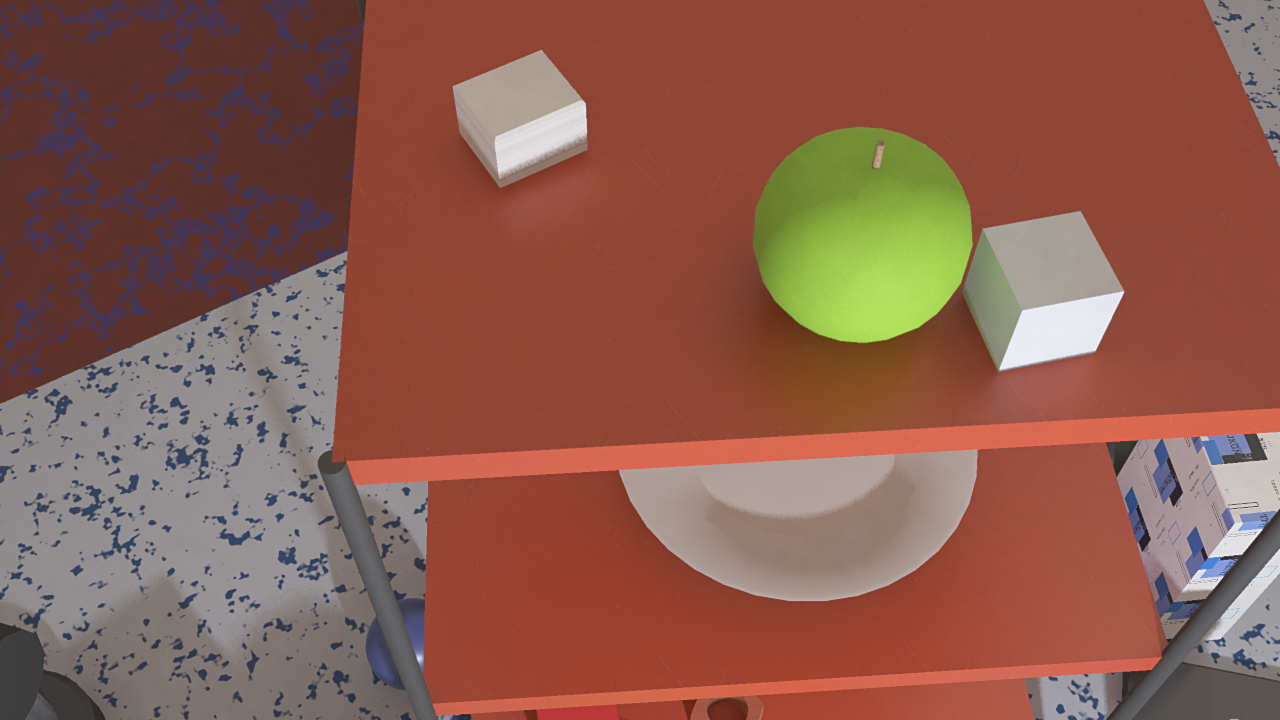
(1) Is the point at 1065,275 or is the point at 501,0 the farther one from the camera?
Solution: The point at 501,0.
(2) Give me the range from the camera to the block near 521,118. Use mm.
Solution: Roughly 475 millimetres.
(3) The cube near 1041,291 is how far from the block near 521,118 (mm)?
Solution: Roughly 188 millimetres.
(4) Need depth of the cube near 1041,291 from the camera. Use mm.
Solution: Roughly 421 millimetres.
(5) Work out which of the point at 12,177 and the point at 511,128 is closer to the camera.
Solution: The point at 511,128.
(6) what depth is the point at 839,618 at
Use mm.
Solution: Roughly 626 millimetres.
